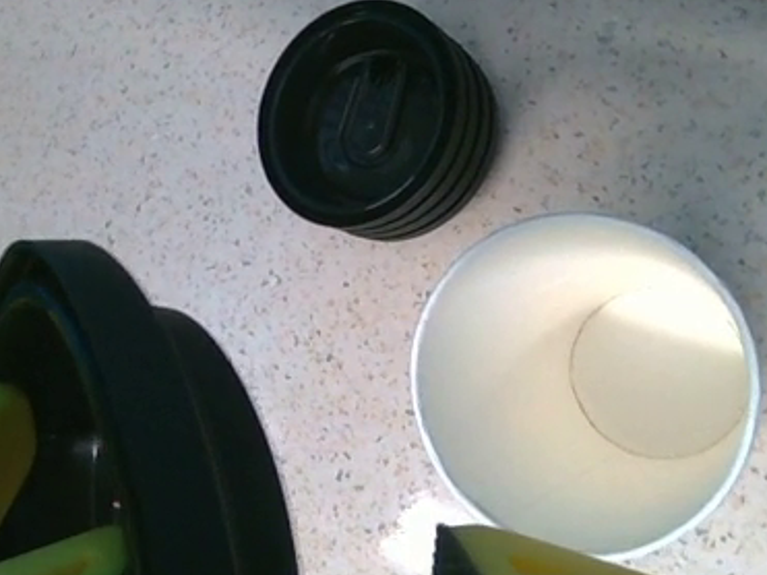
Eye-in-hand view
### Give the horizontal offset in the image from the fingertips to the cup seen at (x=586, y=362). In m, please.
Right 0.112 meters

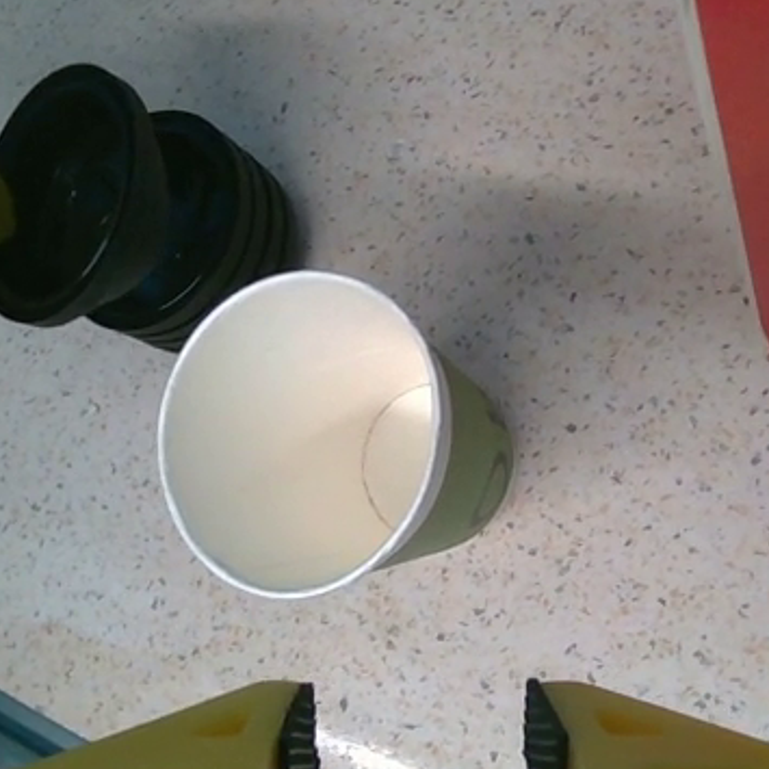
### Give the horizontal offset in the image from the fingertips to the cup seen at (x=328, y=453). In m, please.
Left 0.031 meters

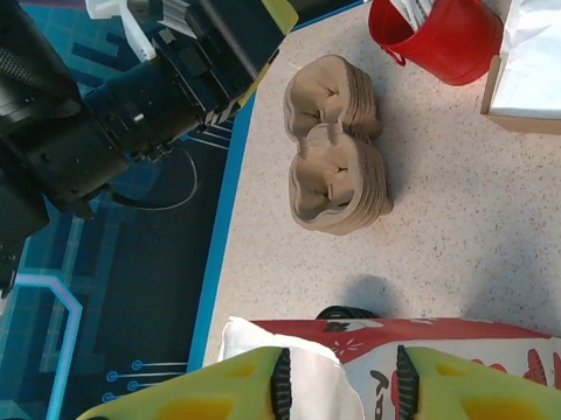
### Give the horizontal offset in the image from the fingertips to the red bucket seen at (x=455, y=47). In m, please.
Right 0.117 meters

